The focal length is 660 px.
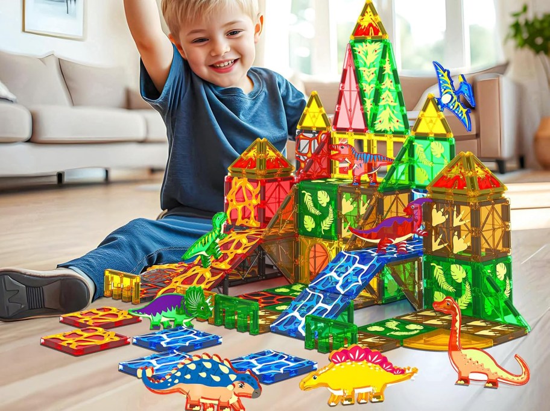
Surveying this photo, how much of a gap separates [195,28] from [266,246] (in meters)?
0.49

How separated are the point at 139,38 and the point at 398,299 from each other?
661mm

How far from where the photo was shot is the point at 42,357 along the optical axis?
0.81m

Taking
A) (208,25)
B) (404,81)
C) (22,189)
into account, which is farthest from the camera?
(404,81)

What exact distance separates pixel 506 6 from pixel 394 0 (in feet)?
2.83

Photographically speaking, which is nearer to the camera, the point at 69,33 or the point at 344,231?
the point at 344,231

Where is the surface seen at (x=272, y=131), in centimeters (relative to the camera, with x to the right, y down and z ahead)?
(0, -17, 148)

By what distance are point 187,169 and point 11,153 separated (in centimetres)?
186

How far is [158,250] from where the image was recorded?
1.26 m

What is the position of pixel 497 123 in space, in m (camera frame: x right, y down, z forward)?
(1.17, -0.43, 3.48)

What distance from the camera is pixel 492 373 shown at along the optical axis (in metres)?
0.69

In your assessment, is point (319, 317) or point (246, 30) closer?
point (319, 317)

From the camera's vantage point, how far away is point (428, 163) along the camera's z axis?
39.5 inches

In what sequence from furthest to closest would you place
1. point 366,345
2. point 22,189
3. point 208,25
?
point 22,189 → point 208,25 → point 366,345

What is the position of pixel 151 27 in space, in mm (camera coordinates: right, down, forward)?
(-225, -325, 1207)

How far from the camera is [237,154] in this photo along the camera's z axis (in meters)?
1.39

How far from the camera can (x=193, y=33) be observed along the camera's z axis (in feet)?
4.32

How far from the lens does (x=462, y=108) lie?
1.00m

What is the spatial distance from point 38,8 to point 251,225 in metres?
3.36

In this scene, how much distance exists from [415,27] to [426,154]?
394cm

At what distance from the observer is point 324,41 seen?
4.88 metres

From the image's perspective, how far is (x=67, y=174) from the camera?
4.07 meters

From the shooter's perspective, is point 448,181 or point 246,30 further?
point 246,30
